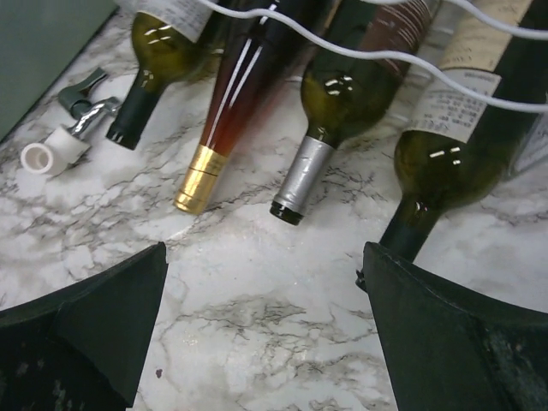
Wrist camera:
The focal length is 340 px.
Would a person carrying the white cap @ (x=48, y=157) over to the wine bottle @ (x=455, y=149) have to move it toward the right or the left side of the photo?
right
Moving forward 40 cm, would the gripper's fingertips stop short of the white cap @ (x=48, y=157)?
no
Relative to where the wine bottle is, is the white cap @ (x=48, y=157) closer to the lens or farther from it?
farther
